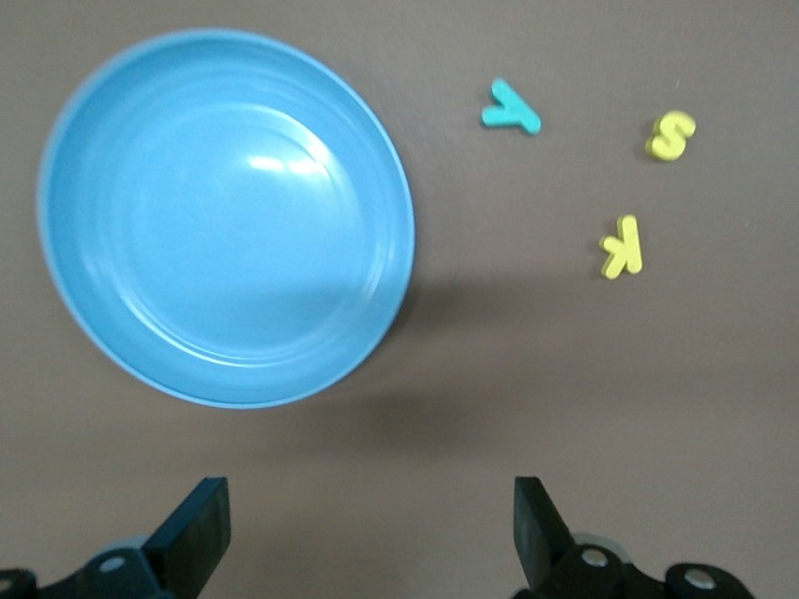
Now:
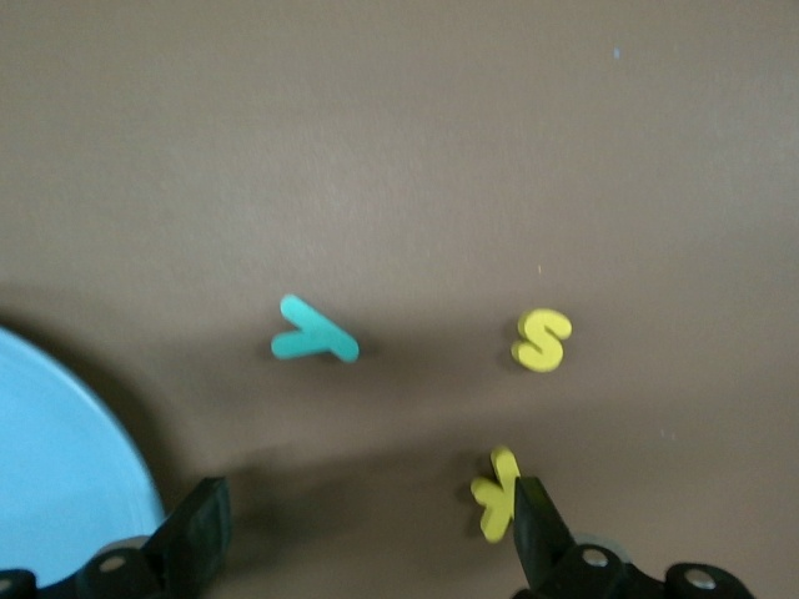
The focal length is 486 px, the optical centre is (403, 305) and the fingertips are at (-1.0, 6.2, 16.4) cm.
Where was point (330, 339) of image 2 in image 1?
[522, 115]
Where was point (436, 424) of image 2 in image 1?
[583, 192]
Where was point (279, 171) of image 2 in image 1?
out of view
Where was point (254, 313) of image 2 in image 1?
[472, 88]
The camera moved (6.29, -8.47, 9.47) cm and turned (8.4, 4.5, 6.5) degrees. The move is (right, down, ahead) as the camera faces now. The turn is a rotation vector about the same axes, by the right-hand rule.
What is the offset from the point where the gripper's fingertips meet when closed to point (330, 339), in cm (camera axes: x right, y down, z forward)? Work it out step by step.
Same point in image 1: (522, 115)
Lens distortion: small
Without the rotation = (522, 115) rotated by (-8.4, -4.5, -6.5) degrees = (461, 186)
Shift in y = 186 - 339 = -153 px
Pixels from centre = 186 - 305 = -119 px
Depth = (focal length × move down - pixels from centre × move ahead) / shift = (486 × (-8.47) - (-119) × 9.47) / (-153) = (-4116.42 - (-1126.93)) / (-153) = -2989.49 / (-153) = 19.5 cm
Right of the camera = (x - centre x) × depth / focal length = (330 - 403) × 19.5 / 486 = -2.9 cm
Down from the camera = (y - centre y) × depth / focal length = (339 - 305) × 19.5 / 486 = 1.4 cm
Offset = (right, down, depth) - fingertips = (-2.9, 1.4, 19.5) - (-1.0, 6.2, 16.4) = (-1.9, -4.8, 3.1) cm
Would closing now pinch that exact spot? no
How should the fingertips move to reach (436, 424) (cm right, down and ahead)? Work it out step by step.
Same point in image 1: (583, 192)
Lens distortion: small
Without the rotation = (583, 192) rotated by (-8.4, -4.5, -6.5) degrees = (528, 250)
Shift in y = 250 - 424 = -174 px
Pixels from centre = 250 - 305 = -55 px
Depth = (focal length × move down - pixels from centre × move ahead) / shift = (486 × (-8.47) - (-55) × 9.47) / (-174) = (-4116.42 - (-520.85)) / (-174) = -3595.57 / (-174) = 20.7 cm
Right of the camera = (x - centre x) × depth / focal length = (436 - 403) × 20.7 / 486 = 1.4 cm
Down from the camera = (y - centre y) × depth / focal length = (424 - 305) × 20.7 / 486 = 5.1 cm
Offset = (right, down, depth) - fingertips = (1.4, 5.1, 20.7) - (-1.0, 6.2, 16.4) = (2.4, -1.1, 4.3) cm
Would closing now pinch that exact spot? no
